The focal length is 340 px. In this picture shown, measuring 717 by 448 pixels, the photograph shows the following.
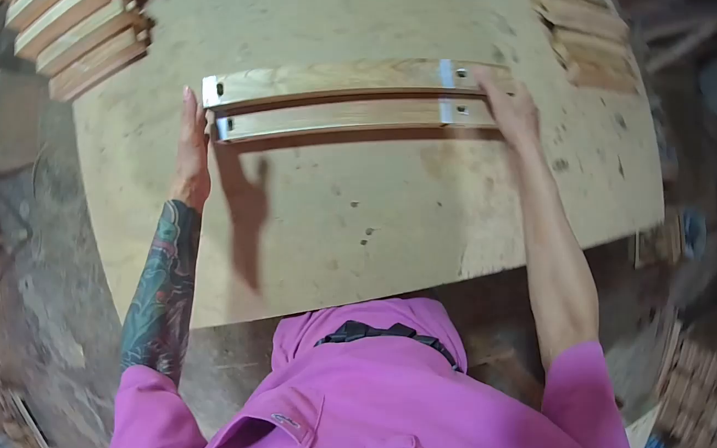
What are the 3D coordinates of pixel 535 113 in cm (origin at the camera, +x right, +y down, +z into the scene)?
(24.7, -15.1, 40.0)

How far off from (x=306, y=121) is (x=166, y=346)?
346 mm

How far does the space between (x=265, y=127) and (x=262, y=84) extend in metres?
0.065

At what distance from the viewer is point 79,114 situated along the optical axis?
465mm

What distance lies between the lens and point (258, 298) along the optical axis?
52.1cm

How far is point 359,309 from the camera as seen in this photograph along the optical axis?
0.529 meters

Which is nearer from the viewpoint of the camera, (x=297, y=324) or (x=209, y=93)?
(x=209, y=93)

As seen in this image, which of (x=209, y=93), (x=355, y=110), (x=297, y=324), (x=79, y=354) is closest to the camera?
(x=209, y=93)

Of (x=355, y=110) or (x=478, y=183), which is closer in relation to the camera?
(x=355, y=110)

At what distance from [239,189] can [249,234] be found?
73mm

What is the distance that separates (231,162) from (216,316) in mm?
258

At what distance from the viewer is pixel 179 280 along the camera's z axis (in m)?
0.334

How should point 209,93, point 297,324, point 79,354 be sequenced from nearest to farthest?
point 209,93 → point 297,324 → point 79,354

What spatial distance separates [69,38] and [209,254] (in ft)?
1.618

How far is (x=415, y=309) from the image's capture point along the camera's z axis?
54.7cm

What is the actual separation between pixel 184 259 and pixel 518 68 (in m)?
0.620

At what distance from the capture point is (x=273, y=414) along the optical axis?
9.13 inches

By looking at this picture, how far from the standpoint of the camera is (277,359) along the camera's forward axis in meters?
0.492

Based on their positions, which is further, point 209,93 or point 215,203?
point 215,203

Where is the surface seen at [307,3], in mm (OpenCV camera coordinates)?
(-65, -377, 483)

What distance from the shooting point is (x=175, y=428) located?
222 millimetres

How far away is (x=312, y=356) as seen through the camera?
0.393m

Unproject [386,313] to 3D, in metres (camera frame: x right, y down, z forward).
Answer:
(0.047, 0.140, 0.523)
